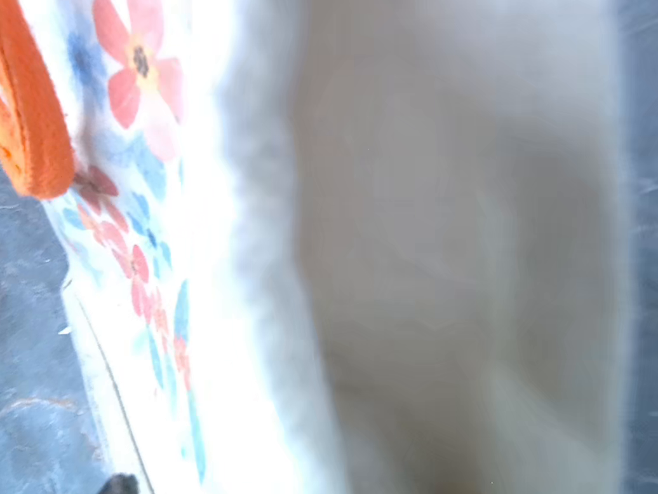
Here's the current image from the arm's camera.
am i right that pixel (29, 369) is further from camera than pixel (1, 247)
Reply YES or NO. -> NO.
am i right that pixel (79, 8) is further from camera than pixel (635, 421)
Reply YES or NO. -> NO.
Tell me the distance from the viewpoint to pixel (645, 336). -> 258 millimeters, roughly.
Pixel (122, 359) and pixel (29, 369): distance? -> Just about 104 millimeters.
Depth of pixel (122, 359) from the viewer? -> 278 millimeters, roughly.
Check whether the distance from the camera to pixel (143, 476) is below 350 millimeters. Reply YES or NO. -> YES.
